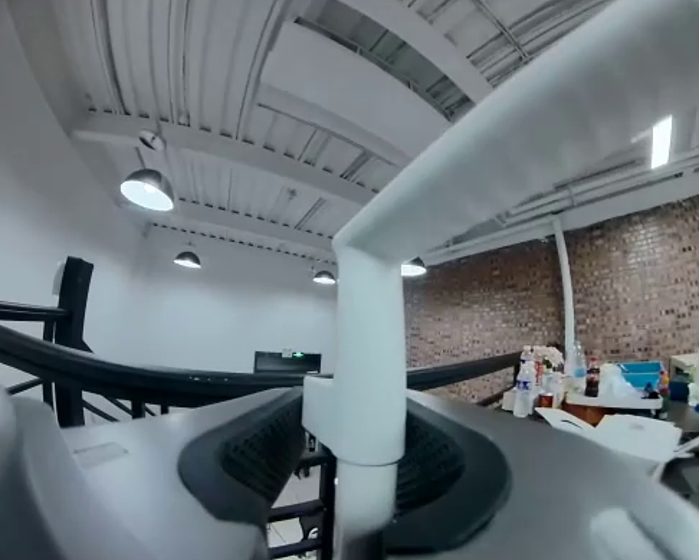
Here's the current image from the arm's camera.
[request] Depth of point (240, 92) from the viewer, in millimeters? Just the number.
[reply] 1483
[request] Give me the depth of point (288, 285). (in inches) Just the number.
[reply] 227.1
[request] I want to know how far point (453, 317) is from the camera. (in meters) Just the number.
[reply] 3.430
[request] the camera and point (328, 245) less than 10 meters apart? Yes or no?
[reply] Yes.
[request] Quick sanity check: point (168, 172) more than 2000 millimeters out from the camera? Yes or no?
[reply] Yes.
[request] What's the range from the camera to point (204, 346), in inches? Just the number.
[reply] 177.3
